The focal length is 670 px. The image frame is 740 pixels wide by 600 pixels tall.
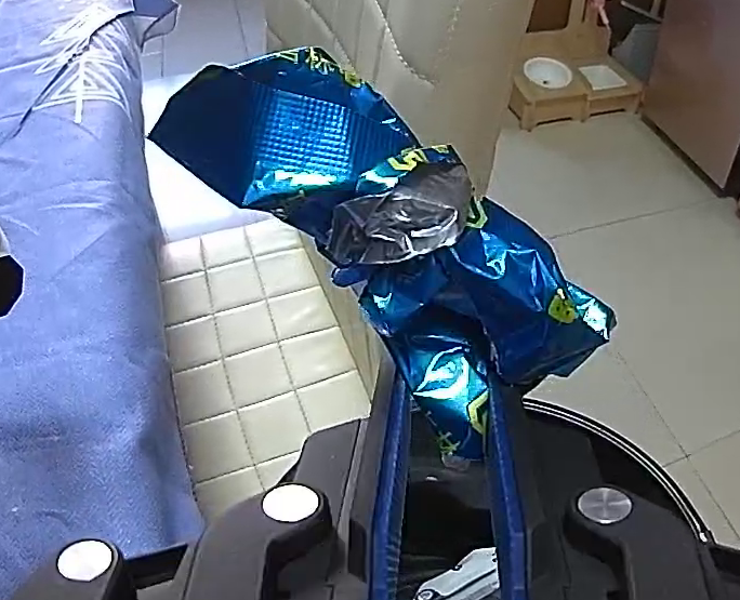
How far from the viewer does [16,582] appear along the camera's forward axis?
0.21 metres

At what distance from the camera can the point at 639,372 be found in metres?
1.17

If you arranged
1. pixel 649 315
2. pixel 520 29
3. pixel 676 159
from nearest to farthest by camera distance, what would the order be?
1. pixel 520 29
2. pixel 649 315
3. pixel 676 159

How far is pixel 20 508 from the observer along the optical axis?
227 mm

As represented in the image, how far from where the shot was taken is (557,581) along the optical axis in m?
0.07

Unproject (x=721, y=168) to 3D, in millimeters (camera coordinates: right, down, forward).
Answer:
(859, -311, 1455)

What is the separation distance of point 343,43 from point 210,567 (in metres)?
0.42

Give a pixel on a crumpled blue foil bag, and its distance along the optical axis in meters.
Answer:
(381, 218), 0.101 meters

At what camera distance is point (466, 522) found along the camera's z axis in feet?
1.37

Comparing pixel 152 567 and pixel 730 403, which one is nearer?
pixel 152 567

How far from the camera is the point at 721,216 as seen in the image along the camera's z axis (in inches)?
57.26

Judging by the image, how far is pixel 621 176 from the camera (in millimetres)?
1565

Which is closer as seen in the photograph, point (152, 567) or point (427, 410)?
point (152, 567)

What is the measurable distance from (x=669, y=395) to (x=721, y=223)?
0.56 meters

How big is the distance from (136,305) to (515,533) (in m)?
0.28

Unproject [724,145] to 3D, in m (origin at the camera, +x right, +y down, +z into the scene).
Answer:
(0.852, -0.360, 1.417)

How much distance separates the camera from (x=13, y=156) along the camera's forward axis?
384mm

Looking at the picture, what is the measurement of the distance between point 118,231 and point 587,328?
303 mm
